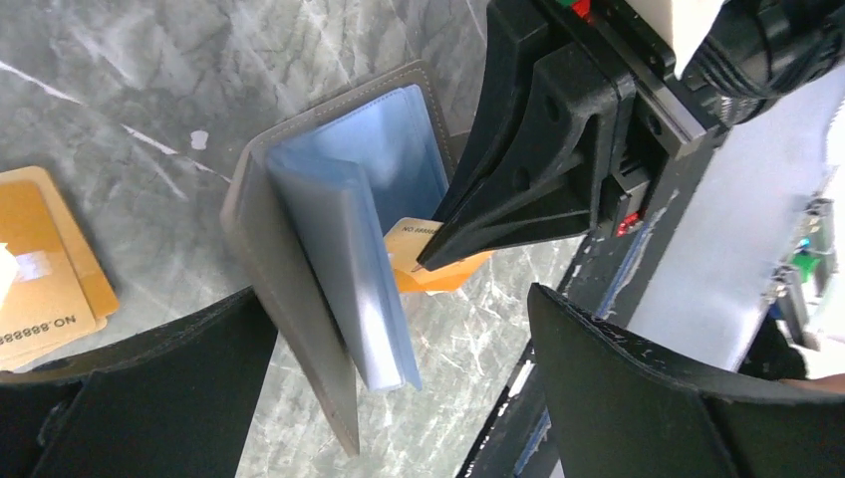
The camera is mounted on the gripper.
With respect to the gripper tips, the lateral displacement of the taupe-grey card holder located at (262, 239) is 3.7 cm to the left.
